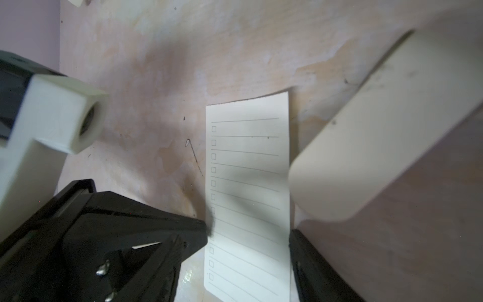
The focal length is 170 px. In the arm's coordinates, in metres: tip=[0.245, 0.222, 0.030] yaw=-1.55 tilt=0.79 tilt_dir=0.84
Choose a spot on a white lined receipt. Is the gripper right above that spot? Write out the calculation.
White lined receipt: pixel (247, 253)
Going straight down, the gripper lands at: (257, 228)
Gap right in the image ≈ -0.007 m
Gap up in the image ≈ -0.018 m
Image right, in the arm's axes = (cos(yaw), sin(yaw)) = (cos(-1.55), sin(-1.55)) = (0.021, -1.000)
Image up, in the arm's axes = (-sin(yaw), cos(yaw)) = (1.000, 0.021)
Move = gap right · image right + gap up · image up = -0.007 · (0.021, -1.000) + (-0.018) · (1.000, 0.021) = (-0.018, 0.007) m
Goal = tip + move = (0.245, 0.222) + (-0.018, 0.007) = (0.227, 0.229) m
Length of the move = √((-0.018)² + 0.007²) = 0.019 m
Lined up (within 0.02 m)? 0.019 < 0.02, so yes
